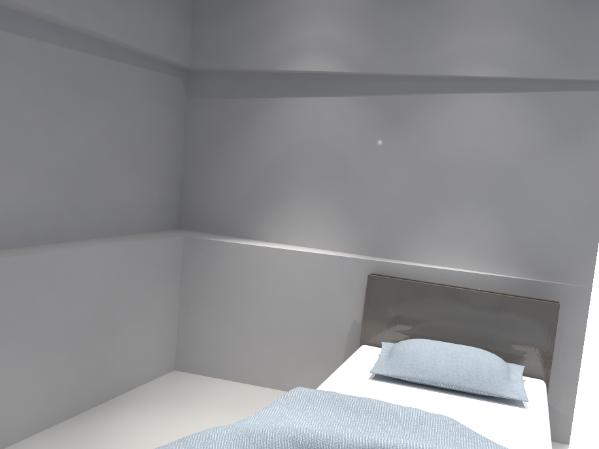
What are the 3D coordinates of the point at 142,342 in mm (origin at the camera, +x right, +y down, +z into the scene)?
(-950, 715, 3491)

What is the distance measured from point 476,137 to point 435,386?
4.73 feet

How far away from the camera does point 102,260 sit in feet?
10.2

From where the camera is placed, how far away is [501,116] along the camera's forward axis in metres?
3.27

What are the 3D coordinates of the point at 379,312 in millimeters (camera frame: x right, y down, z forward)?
(464, 507, 3352)

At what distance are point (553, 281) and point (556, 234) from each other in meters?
0.26

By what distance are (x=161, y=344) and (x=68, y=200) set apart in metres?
1.13

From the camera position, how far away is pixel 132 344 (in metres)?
3.41

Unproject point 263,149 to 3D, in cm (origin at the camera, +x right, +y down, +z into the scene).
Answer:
(-23, -49, 381)

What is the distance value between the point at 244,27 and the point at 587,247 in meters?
2.42

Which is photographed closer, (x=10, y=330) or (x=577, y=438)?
(x=10, y=330)

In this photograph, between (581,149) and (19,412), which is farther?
(581,149)

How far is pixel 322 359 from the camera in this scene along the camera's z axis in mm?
3569

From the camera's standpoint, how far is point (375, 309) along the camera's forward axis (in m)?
3.36

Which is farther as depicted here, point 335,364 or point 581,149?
point 335,364

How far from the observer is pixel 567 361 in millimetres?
3205

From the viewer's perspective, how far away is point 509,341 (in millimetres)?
3099

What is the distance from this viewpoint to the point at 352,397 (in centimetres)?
231

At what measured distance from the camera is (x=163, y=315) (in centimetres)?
366

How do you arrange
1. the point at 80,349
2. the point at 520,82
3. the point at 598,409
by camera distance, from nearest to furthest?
the point at 80,349 < the point at 520,82 < the point at 598,409

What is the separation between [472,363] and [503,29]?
5.93 feet

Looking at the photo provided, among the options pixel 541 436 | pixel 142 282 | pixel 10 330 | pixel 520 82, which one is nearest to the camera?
pixel 541 436

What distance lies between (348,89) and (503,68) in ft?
2.96
